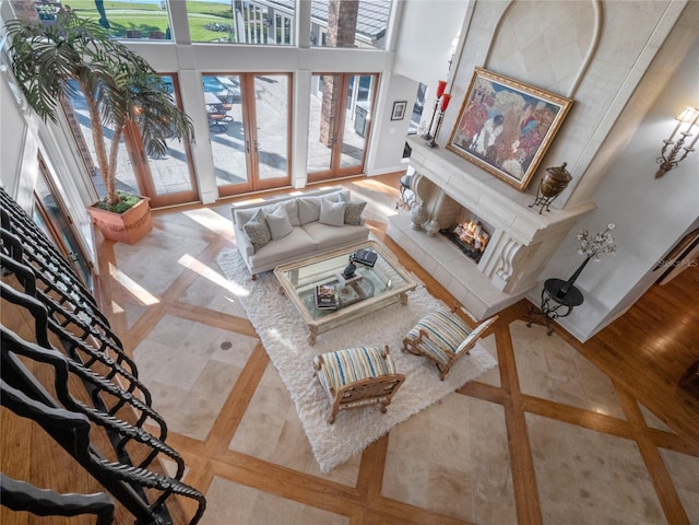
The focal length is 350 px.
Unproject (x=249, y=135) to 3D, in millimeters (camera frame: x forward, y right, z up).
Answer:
(5750, -1644, 2093)

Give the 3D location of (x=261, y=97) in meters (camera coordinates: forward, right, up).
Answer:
(5.51, -1.39, 2.59)

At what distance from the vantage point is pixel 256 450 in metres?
3.00

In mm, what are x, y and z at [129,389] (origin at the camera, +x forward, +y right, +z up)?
(1153, -726, -420)

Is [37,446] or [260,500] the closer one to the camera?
[37,446]

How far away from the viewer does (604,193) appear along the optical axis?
383 centimetres

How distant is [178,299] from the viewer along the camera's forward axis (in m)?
4.18

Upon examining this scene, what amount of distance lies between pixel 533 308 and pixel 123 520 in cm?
492

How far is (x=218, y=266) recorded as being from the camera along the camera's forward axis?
468 centimetres

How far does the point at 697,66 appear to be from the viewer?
3.01m

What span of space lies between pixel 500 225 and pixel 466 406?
2.05 m

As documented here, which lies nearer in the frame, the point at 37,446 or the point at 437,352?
the point at 37,446

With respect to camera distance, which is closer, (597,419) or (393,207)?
(597,419)

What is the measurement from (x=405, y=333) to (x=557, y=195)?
218cm

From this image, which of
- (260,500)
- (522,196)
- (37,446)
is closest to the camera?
(37,446)

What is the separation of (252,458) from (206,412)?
615 mm

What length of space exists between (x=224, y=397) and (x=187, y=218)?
3230 mm

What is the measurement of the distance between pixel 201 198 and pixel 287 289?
9.40 feet

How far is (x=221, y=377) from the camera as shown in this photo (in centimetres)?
347

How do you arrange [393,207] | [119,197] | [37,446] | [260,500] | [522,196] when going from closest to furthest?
[37,446]
[260,500]
[522,196]
[119,197]
[393,207]

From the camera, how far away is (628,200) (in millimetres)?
3682

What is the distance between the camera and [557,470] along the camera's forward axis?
10.3 ft

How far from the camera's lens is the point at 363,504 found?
2771 mm
